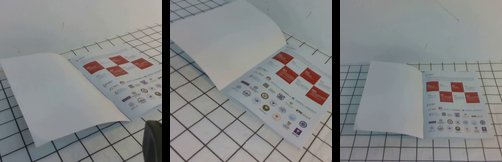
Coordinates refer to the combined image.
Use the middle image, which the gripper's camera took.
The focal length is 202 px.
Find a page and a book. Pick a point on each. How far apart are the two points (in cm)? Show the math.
Page: at (227, 40), depth ≈ 51.9 cm
Book: at (288, 91), depth ≈ 48.6 cm
Offset across the image ≈ 19.9 cm
Depth offset = 51.9 - 48.6 = 3.3 cm
Straight-line distance = √(offset across the image² + depth offset²) = √(19.9² + 3.3²) = 20.2 cm
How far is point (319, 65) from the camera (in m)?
0.588
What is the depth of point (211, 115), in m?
0.406
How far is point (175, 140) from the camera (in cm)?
35.9
